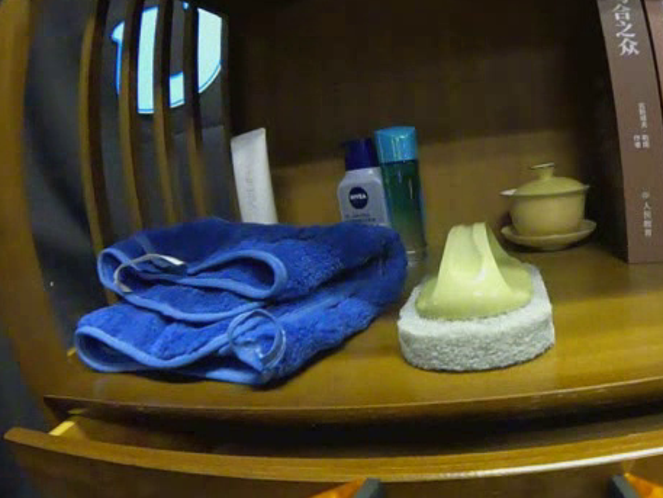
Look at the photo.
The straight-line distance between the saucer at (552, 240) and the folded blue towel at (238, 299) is 0.263 m.
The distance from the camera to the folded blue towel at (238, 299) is 0.250 m.
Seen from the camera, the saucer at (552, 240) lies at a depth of 0.367 m.
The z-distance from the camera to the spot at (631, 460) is 0.099 m.
